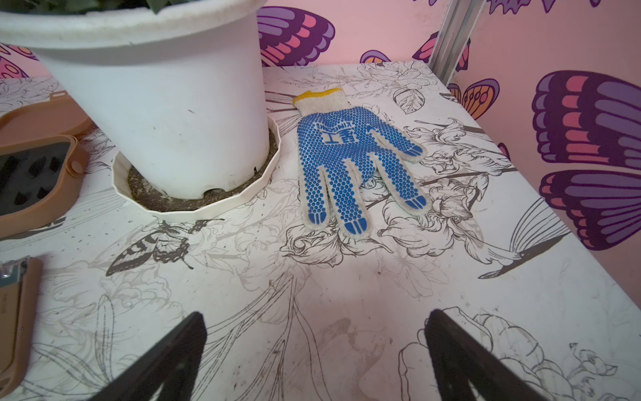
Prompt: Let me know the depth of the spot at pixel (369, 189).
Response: 233 mm.

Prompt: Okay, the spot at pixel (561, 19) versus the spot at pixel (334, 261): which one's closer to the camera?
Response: The nearer one is the spot at pixel (334, 261).

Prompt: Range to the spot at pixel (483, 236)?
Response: Roughly 201 mm from the viewpoint.

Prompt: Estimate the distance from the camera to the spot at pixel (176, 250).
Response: 191 mm from the camera.

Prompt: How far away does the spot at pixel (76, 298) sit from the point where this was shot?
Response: 167 mm from the camera.

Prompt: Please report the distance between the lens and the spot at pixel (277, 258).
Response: Around 188 mm.

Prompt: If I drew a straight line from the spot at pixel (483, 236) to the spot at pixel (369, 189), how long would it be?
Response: Just about 108 mm.

